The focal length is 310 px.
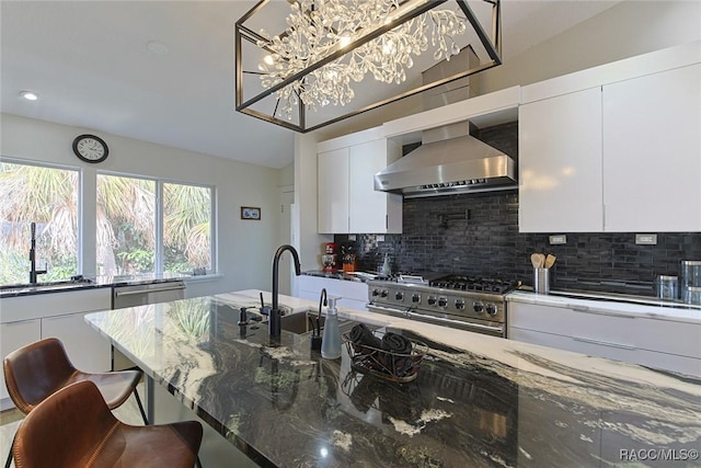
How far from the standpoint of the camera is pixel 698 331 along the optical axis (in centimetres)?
172

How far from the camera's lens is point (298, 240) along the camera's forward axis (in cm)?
385

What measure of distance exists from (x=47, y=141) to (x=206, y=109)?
1.54 meters

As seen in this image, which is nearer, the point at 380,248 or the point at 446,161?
the point at 446,161

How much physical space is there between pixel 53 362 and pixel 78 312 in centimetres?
157

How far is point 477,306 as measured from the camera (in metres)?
2.40

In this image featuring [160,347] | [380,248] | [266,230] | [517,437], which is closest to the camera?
[517,437]

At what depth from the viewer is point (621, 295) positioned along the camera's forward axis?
229 centimetres

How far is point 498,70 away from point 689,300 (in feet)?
7.75

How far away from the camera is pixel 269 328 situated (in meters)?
1.48

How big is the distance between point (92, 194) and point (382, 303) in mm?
3289

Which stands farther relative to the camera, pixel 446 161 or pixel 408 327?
pixel 446 161

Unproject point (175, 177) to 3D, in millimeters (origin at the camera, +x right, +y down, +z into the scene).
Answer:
(-2254, -735, 4047)

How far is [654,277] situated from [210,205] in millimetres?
4815

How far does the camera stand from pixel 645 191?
6.79 ft

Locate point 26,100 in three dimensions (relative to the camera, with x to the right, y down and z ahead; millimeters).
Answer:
(-2841, -1173, 2754)

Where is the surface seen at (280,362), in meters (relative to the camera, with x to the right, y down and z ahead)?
(-0.26, 0.48, 1.17)

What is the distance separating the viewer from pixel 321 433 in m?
0.74

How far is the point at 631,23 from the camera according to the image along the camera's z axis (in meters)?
2.38

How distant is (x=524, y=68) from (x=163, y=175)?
4.16 m

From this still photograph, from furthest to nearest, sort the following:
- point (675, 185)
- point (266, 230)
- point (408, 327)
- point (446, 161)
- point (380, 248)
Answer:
point (266, 230)
point (380, 248)
point (446, 161)
point (675, 185)
point (408, 327)

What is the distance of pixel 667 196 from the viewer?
2.00 meters

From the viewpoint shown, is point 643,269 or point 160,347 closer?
point 160,347
